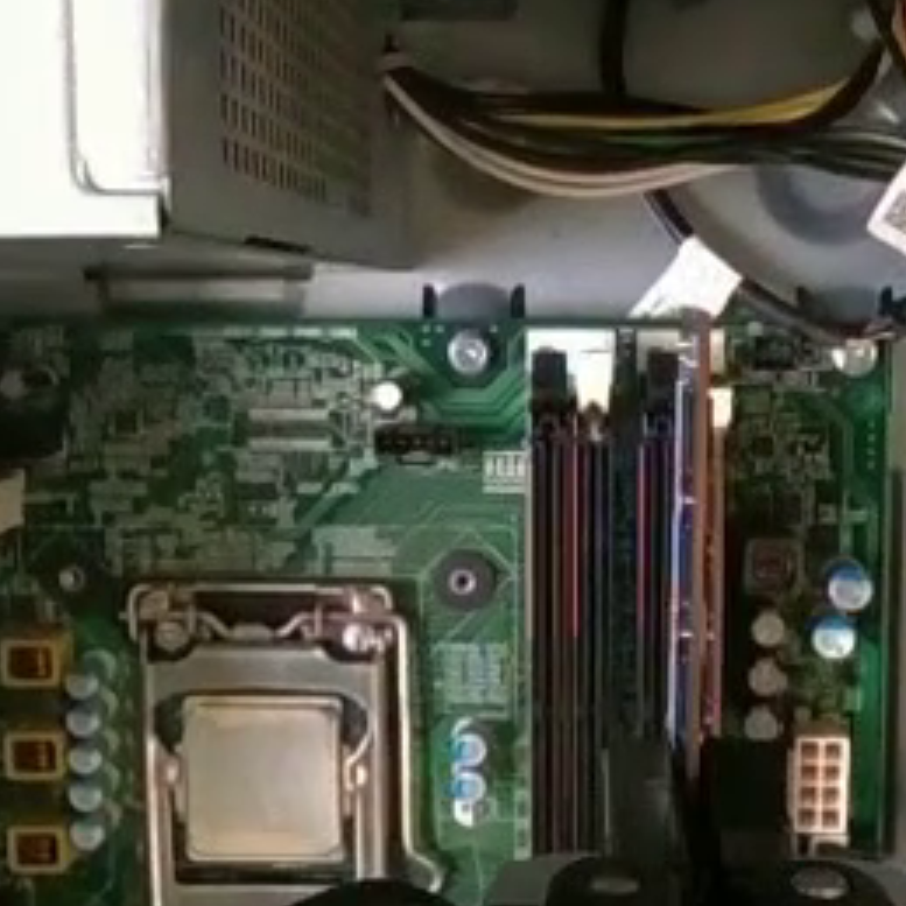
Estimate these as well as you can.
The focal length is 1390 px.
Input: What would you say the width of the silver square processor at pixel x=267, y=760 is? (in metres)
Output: 0.031 metres
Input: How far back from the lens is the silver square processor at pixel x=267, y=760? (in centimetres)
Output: 26.2 centimetres
